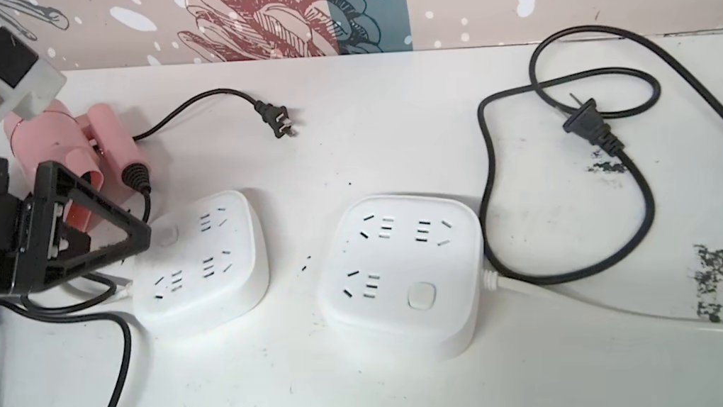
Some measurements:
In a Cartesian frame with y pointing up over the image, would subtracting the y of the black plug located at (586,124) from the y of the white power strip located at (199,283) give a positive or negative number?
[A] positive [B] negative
[B]
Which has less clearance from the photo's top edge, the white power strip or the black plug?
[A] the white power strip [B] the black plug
[B]
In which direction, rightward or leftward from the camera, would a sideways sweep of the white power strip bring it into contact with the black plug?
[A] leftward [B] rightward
[B]
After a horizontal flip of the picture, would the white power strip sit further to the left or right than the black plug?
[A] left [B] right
[B]
